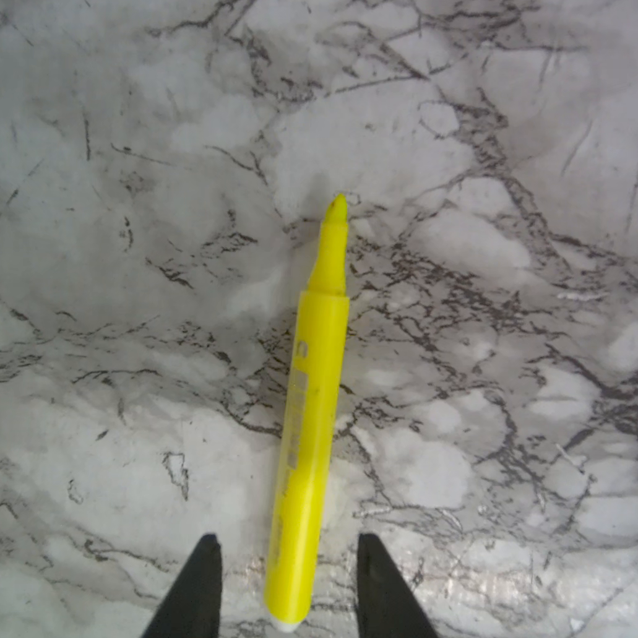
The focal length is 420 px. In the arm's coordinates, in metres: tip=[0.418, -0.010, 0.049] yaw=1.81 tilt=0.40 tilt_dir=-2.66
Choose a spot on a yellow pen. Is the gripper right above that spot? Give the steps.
Yellow pen: at (309, 430)
Going straight down, the gripper lands at: (293, 496)
Offset right in the image: about 0.005 m
Offset up in the image: about 0.019 m
Image right, in the arm's axes = (cos(yaw), sin(yaw)) = (cos(1.81), sin(1.81)) = (-0.237, 0.972)
Image up, in the arm's axes = (-sin(yaw), cos(yaw)) = (-0.972, -0.237)
Move = offset right * image right + offset up * image up = 0.005 * (-0.237, 0.972) + 0.019 * (-0.972, -0.237) = (-0.020, 0.000) m
Goal = tip + move = (0.418, -0.010) + (-0.020, 0.000) = (0.398, -0.010) m
Length of the move = sqrt((-0.020)^2 + 0.000^2) = 0.02000 m
Lined up (within 0.02 m)? 0.02000 >= 0.02, so no
